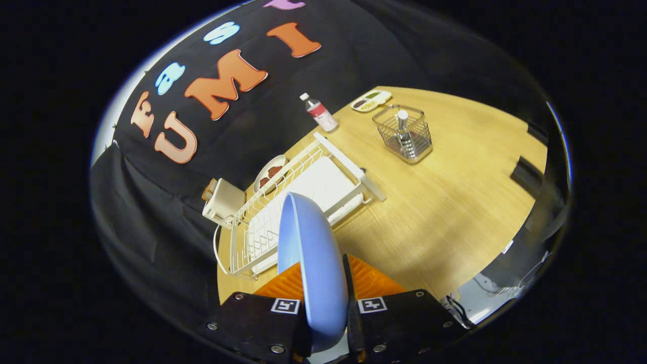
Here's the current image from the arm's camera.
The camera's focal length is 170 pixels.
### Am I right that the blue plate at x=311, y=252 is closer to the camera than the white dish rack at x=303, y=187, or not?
yes

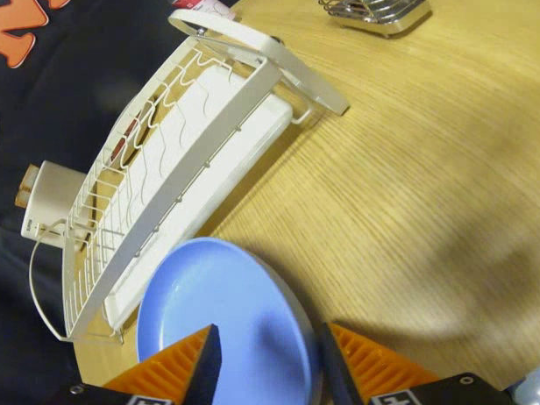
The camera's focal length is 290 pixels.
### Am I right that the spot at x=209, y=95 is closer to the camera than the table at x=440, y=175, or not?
no

